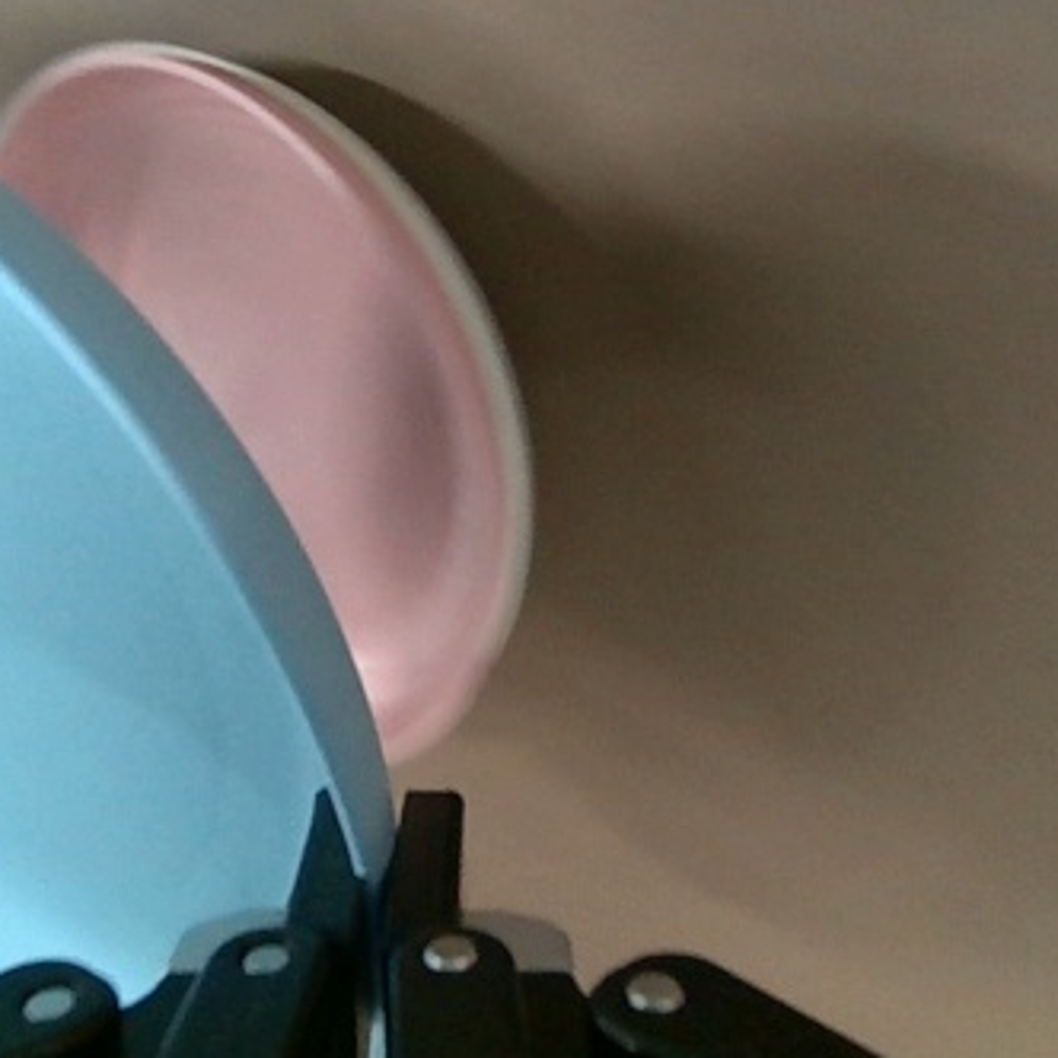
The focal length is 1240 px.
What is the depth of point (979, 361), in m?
0.24
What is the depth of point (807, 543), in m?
0.27
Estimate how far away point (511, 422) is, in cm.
27.7
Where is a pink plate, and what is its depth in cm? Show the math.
Position in the image: (291, 269)
Edges: (111, 44), (507, 630)
Size in pixels = √((507 - 111)² + (630 - 44)²) = 707 px
Physical size ≈ 16.8 cm
Depth = focal length × physical size / size in pixels = 1240 × 16.8 / 707 = 29.5 cm
